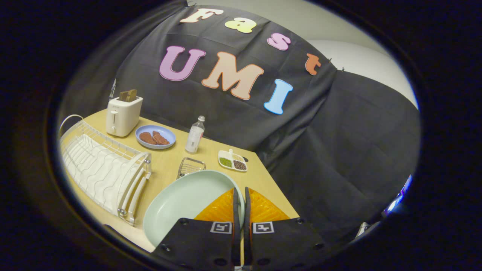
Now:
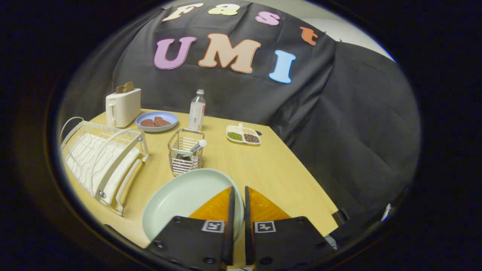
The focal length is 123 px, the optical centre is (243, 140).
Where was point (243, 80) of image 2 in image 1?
[240, 106]
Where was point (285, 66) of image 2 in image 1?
[281, 96]
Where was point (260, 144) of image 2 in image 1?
[246, 171]
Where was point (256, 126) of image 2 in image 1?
[244, 152]
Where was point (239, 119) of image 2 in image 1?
[229, 143]
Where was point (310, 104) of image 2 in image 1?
[296, 135]
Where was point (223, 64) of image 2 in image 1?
[224, 88]
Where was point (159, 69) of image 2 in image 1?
[163, 79]
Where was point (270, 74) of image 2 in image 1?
[265, 104]
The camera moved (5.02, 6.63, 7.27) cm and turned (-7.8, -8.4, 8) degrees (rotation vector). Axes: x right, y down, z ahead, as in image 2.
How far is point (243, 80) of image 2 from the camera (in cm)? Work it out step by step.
Match in image 1: (240, 106)
Lens distortion: too large to triangulate
Depth ≈ 70.9 cm
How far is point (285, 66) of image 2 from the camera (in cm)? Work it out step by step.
Match in image 1: (281, 96)
Lens distortion: too large to triangulate
Depth ≈ 68.9 cm
